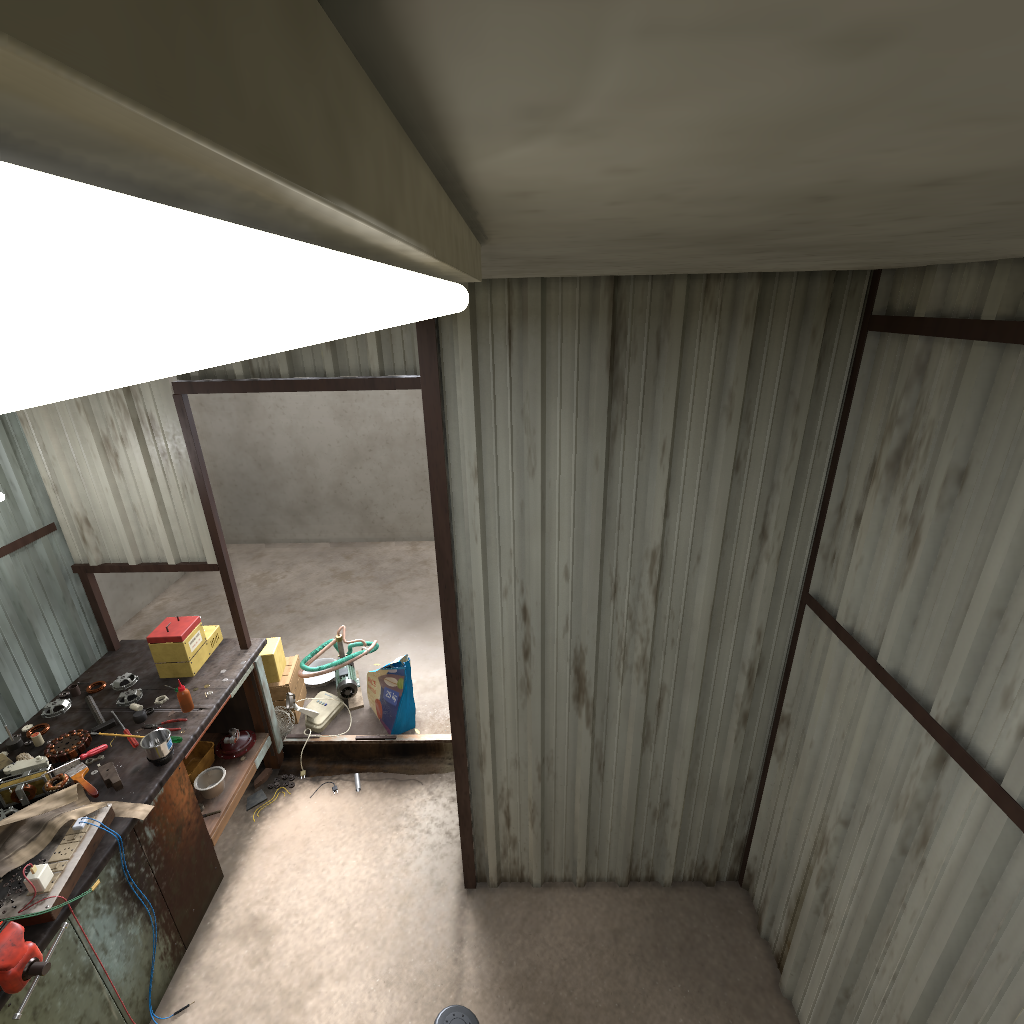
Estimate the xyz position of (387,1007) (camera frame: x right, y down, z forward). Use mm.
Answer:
(-458, 1822, 1900)

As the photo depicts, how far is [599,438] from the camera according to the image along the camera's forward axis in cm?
150.6

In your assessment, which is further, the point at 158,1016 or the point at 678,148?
the point at 158,1016

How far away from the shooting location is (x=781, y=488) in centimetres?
156.0

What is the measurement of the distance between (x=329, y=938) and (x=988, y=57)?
284.9 centimetres

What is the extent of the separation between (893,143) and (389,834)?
2.977m

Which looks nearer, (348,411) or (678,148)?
(678,148)

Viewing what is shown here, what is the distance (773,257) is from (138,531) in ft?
9.033

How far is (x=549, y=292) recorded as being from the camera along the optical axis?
138.0 centimetres

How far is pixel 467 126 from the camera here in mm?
169

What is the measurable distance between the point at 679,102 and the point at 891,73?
53mm

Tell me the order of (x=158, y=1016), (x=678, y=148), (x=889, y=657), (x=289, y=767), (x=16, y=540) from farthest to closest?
(x=289, y=767) > (x=16, y=540) > (x=158, y=1016) > (x=889, y=657) > (x=678, y=148)

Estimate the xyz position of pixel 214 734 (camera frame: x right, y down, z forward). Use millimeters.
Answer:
(-1599, 1196, 2777)

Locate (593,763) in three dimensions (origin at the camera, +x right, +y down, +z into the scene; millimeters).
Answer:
(319, 985, 2025)

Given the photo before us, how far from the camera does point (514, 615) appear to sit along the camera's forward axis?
1764 millimetres

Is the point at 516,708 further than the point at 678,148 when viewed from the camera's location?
Yes

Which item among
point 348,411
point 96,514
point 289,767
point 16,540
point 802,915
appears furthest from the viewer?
point 348,411

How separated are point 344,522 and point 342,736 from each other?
2771 mm

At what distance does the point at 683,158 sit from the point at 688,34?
115 mm

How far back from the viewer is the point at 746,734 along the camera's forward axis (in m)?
1.962

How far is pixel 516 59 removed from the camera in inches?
4.81

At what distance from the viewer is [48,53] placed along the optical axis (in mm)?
40

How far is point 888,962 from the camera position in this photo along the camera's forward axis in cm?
138.0
